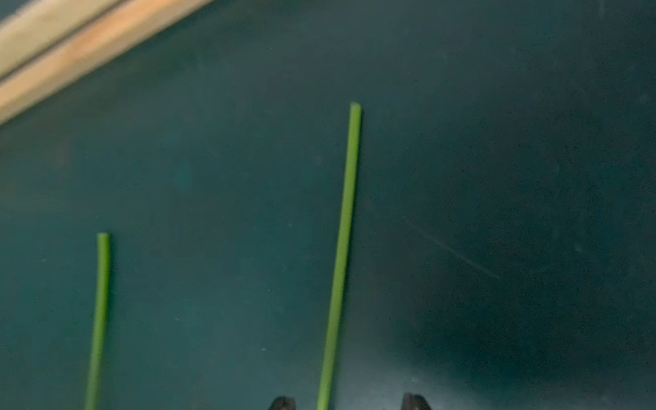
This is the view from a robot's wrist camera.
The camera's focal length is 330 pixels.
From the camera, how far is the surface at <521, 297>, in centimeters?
12.4 centimeters

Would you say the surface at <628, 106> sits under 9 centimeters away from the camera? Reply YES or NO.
NO

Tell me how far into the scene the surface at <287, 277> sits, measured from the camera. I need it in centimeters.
16.3 centimeters

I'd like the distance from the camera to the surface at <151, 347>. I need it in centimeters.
18.7 centimeters

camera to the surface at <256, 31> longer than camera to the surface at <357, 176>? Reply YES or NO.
YES

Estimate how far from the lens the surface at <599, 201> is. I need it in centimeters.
12.0 centimeters

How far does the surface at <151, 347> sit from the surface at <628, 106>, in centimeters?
24.8 centimeters

